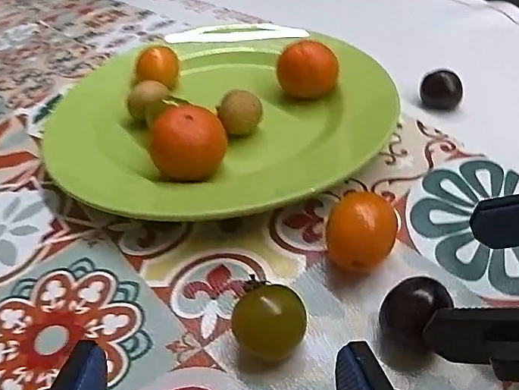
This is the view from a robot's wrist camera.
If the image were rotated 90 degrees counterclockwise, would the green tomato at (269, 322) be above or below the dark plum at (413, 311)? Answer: below
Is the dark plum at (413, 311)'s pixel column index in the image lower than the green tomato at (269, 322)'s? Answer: no
